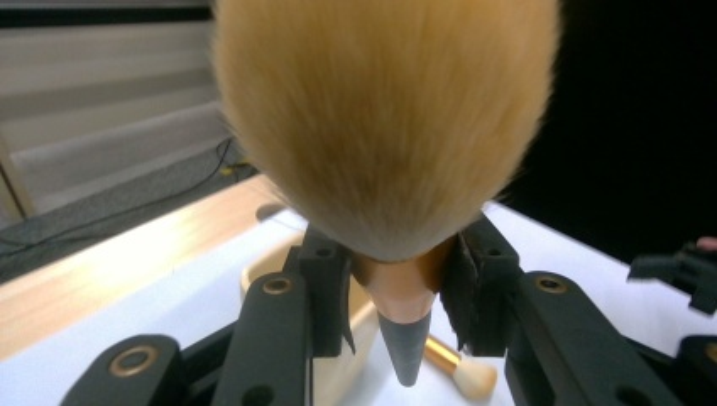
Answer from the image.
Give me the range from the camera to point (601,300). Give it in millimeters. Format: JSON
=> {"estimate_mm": 427}
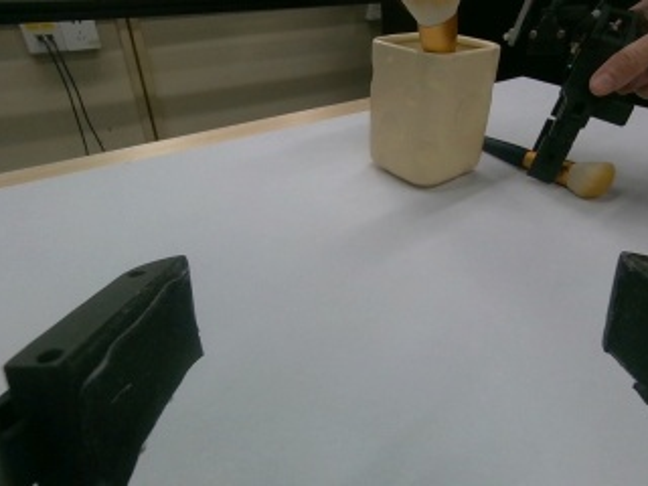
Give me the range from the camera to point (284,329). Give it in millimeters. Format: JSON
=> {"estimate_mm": 238}
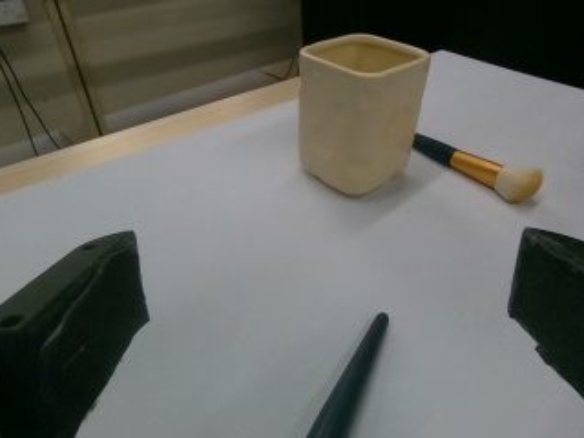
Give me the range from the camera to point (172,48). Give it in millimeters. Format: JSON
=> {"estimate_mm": 1498}
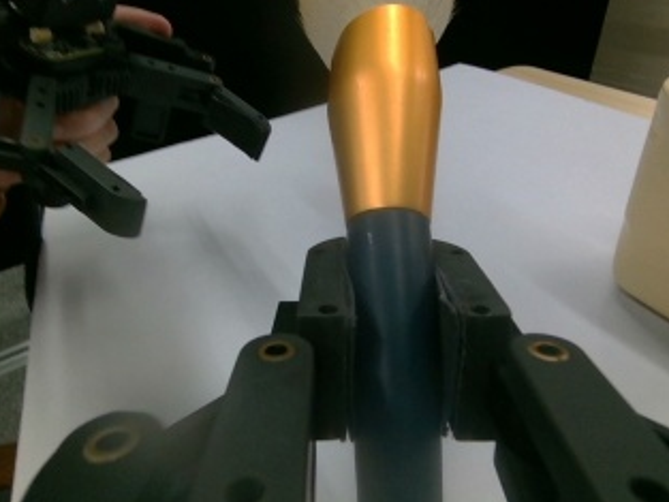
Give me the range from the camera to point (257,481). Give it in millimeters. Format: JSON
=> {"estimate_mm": 46}
